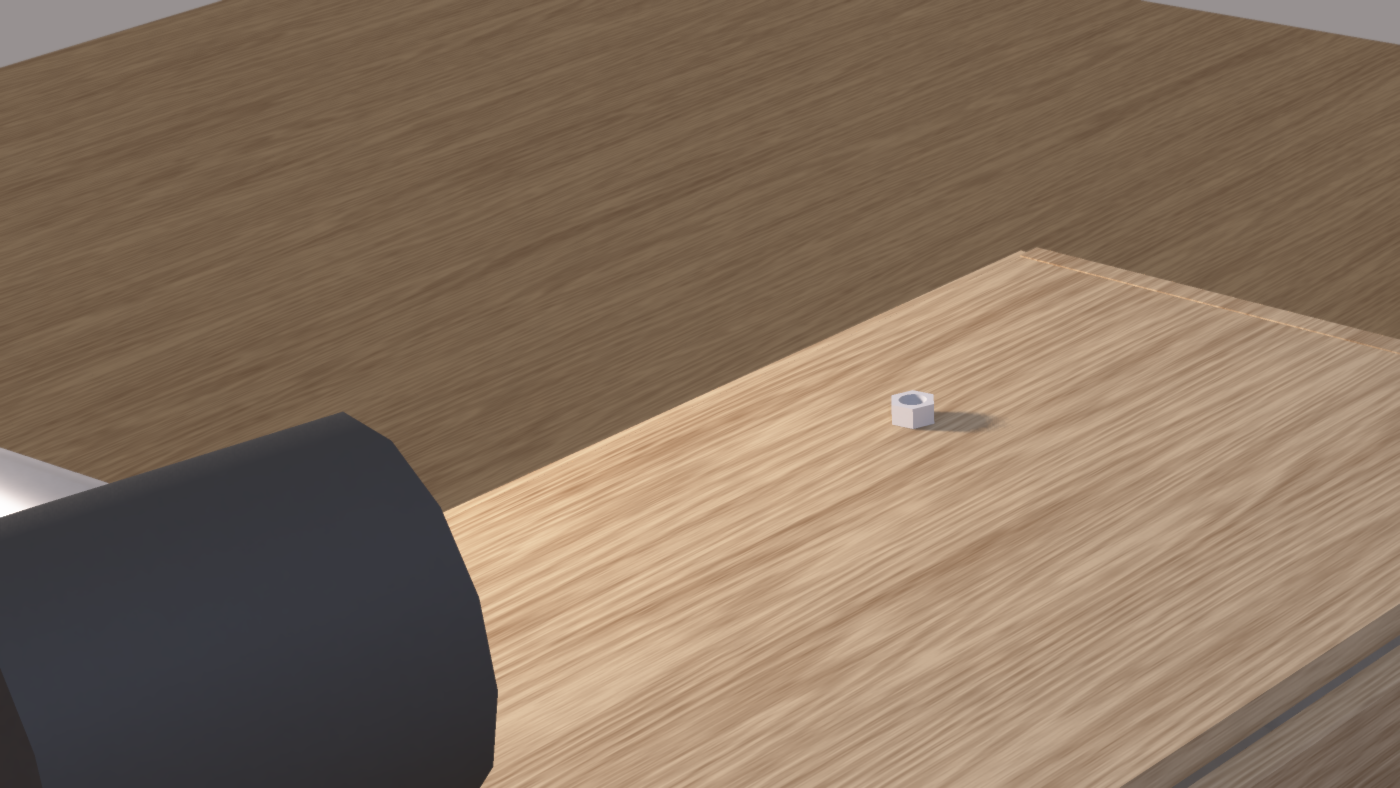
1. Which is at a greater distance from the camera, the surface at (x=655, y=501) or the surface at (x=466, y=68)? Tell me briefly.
The surface at (x=466, y=68) is further.
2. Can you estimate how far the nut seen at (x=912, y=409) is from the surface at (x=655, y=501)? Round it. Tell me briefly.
Close to 9 centimetres.
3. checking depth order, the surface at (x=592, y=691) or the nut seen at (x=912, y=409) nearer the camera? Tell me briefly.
I'd say the surface at (x=592, y=691).
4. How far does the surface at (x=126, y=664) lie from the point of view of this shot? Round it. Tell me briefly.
The depth is 51 centimetres.
